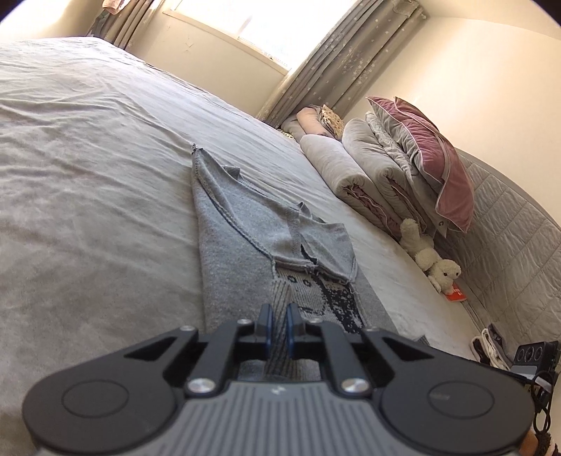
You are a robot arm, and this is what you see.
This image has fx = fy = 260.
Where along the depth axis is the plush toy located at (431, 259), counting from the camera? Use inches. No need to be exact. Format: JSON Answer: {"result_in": 34}
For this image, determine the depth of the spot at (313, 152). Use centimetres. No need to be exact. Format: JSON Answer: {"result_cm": 114}
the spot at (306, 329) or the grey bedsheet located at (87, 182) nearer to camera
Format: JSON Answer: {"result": "spot at (306, 329)"}
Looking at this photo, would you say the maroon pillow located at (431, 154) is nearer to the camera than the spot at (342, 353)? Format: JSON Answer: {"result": false}
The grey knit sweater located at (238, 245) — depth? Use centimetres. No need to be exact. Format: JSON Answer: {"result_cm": 27}
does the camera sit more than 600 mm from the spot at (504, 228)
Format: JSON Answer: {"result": true}
